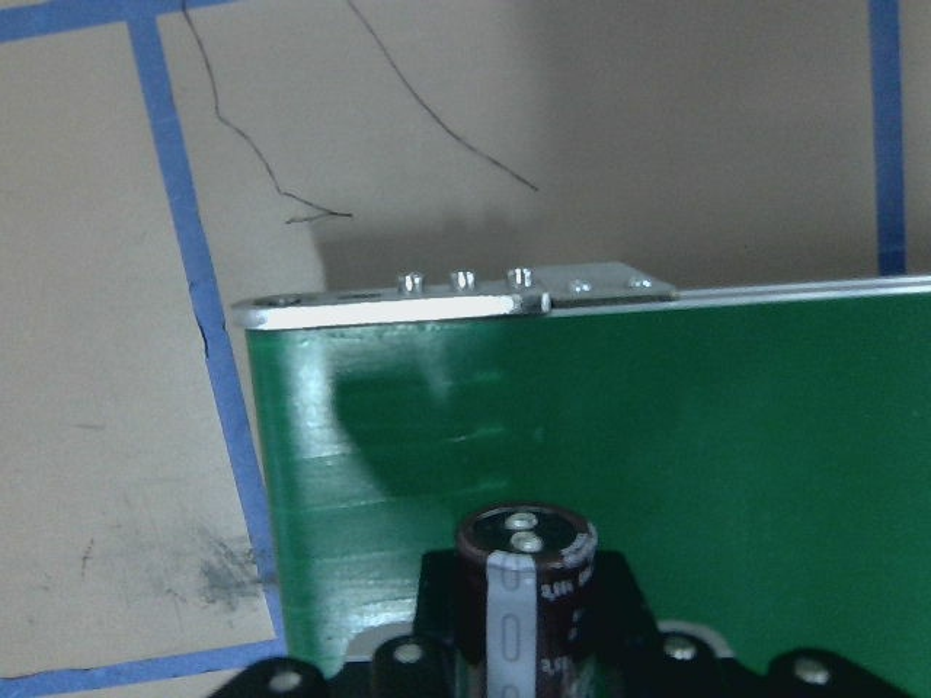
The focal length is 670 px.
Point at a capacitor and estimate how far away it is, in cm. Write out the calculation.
Location: (525, 567)
Endpoints: (456, 600), (591, 600)
Size in the image = 591 - 456 = 135 px
True size ≈ 2.8 cm
Distance from the camera = focal length · true size / size in the image = 670 · 2.8 / 135 = 13.9 cm
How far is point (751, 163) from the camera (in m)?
0.23
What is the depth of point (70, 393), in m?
0.25
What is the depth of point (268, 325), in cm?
16.9
